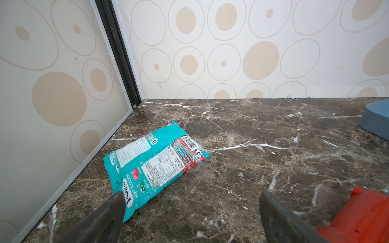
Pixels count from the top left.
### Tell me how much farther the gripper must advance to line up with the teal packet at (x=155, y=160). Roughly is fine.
About 0.12 meters.

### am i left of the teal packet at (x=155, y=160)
no

